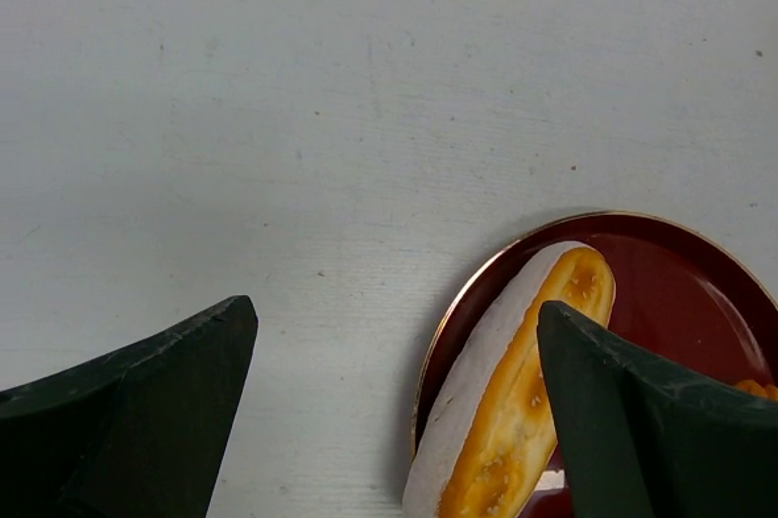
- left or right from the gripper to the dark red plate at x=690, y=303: right
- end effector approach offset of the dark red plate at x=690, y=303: 134 millimetres
